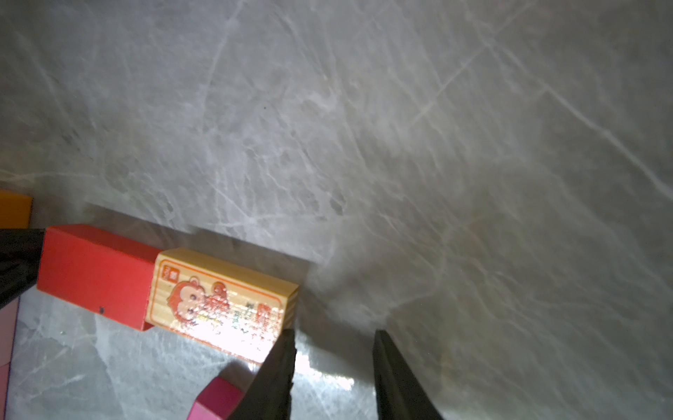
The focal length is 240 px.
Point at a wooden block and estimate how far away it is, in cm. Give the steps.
Pixel: (225, 305)
Endpoints: (152, 283), (287, 327)
Apparent size = sqrt((287 - 152)^2 + (327 - 283)^2) = 142 px
Actual size ≈ 6.1 cm
Depth = focal length * actual size / apparent size = 240 * 6.1 / 142 = 10.3 cm
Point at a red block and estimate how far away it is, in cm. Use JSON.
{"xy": [96, 267], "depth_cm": 10.5}
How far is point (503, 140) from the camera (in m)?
0.093
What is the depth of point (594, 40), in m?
0.087
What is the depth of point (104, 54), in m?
0.121
